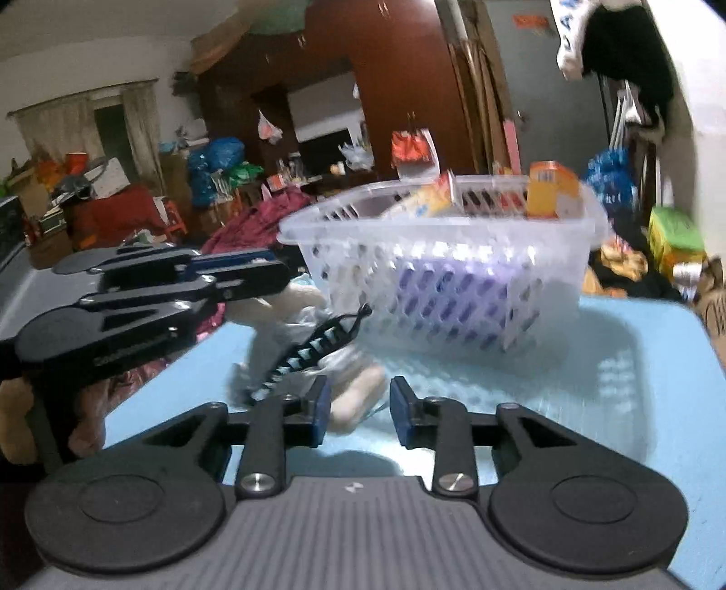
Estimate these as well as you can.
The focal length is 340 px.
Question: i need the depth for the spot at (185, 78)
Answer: 280.8 cm

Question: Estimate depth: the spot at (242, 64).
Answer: 243.3 cm

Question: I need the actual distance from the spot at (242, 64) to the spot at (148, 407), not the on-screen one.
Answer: 329.4 cm

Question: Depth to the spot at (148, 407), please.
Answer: 30.2 cm

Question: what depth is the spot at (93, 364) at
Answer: 10.0 cm

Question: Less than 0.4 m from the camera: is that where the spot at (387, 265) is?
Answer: yes

